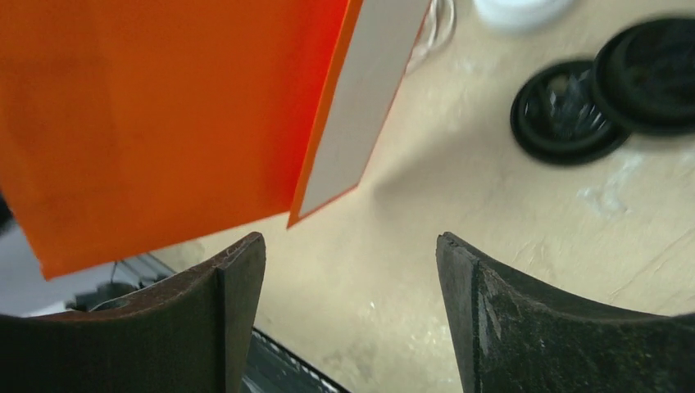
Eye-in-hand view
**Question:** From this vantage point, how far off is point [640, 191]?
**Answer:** Approximately 0.254 m.

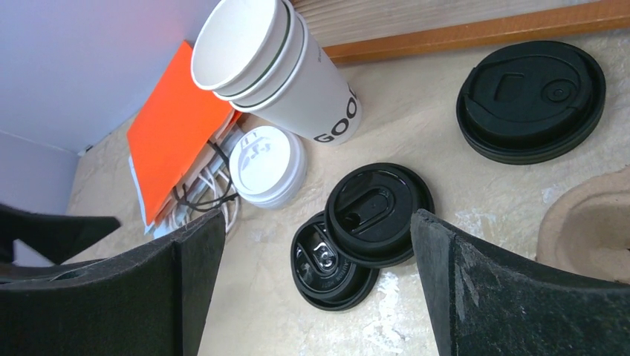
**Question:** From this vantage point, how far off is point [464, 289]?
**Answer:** Approximately 0.095 m.

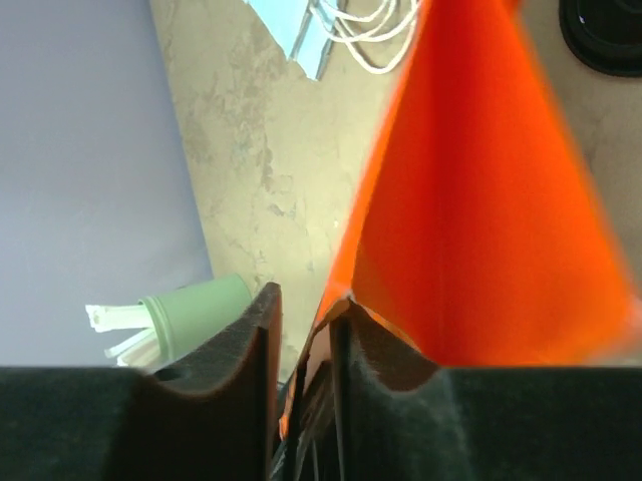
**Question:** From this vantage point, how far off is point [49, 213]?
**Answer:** Approximately 0.705 m.

